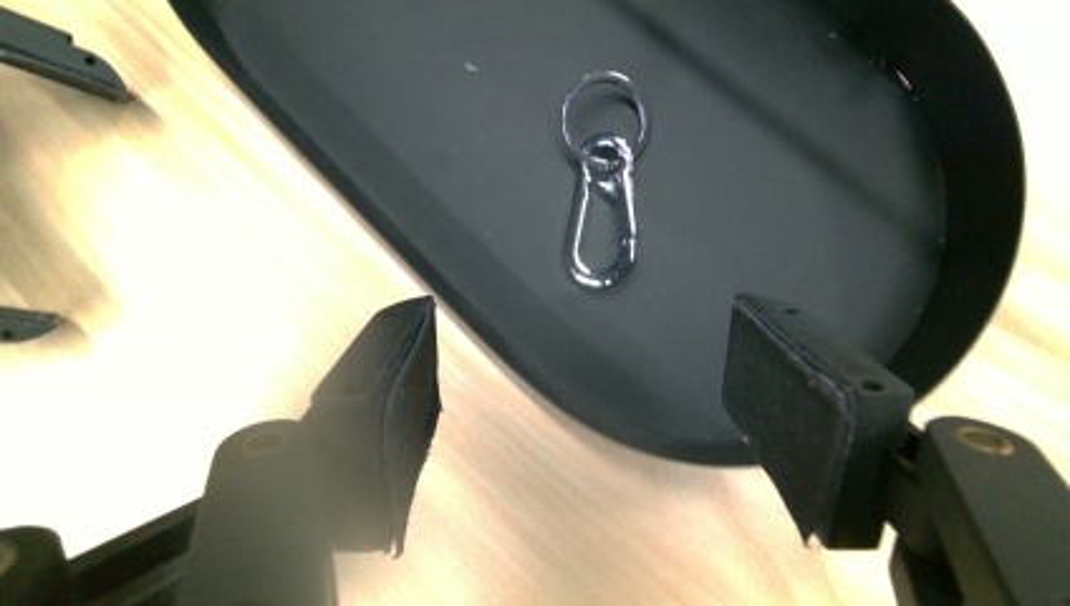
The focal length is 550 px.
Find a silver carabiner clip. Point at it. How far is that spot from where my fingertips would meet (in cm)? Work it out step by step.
Where the fingertips would meet: pixel (577, 334), depth ≈ 11.2 cm
Silver carabiner clip: pixel (606, 157), depth ≈ 18.2 cm
Ahead = object depth − fingertip depth = 18.2 − 11.2 = 7.0 cm
Right of the fingertips ≈ 1.5 cm
Down from the fingertips ≈ -5.4 cm
Distance = √(ahead² + right² + down²) = √(7.0² + 1.5² + (-5.4)²) = 9.0 cm
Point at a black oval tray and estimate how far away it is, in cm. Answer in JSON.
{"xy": [831, 178], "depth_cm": 17.5}
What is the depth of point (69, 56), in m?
0.178
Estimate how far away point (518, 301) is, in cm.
18.1
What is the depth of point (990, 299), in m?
0.142
